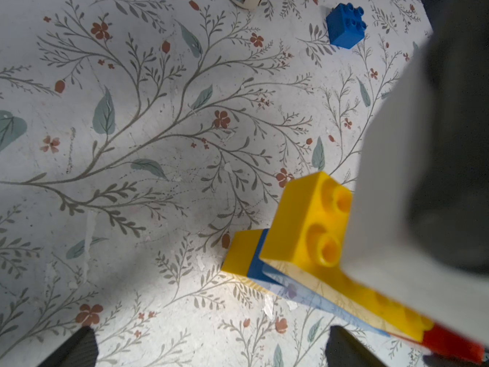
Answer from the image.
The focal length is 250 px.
How should I move — left/right, up/down — so the gripper aims at the blue block @ (345, 24)?
(a) 14 centimeters right, 12 centimeters down (b) 14 centimeters left, 12 centimeters up (c) 14 centimeters left, 12 centimeters down (d) 14 centimeters right, 12 centimeters up
(d) 14 centimeters right, 12 centimeters up
how much left or right till im lined up with the yellow toy block @ (301, 249)
(a) 3 centimeters right (b) 3 centimeters left
(a) 3 centimeters right
What is the distance between the camera and the yellow toy block @ (301, 249)?
(a) 4 centimeters (b) 8 centimeters
(b) 8 centimeters
Estimate how much forward motion is left before the fingertips draw even with the blue block @ (345, 24).
(a) 25 centimeters (b) 42 centimeters
(a) 25 centimeters
